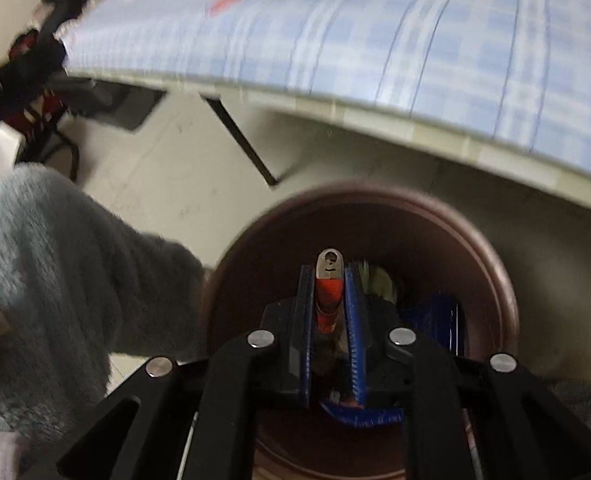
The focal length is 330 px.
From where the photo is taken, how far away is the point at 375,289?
1.249ft

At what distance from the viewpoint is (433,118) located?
0.114m

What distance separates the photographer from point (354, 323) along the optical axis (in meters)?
0.088

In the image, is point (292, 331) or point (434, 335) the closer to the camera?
point (292, 331)

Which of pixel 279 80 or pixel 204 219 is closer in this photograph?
pixel 279 80

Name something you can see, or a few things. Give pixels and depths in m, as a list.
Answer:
- worktop (433, 32): 0.110 m

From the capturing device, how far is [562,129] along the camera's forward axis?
0.286 feet

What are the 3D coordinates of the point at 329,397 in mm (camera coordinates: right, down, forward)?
(32, 171, 324)

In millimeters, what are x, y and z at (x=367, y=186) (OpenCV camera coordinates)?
(60, -44, 265)

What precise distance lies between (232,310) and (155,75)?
0.219 m

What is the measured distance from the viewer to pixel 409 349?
73mm

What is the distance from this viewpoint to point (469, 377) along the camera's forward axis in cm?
6.7

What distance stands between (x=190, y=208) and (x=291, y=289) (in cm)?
49.1

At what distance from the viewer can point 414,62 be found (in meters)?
0.114

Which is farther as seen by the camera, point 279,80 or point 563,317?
point 563,317

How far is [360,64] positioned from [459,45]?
0.045m

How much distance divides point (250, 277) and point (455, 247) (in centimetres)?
18.9

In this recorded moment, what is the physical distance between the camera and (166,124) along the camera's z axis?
94.4cm
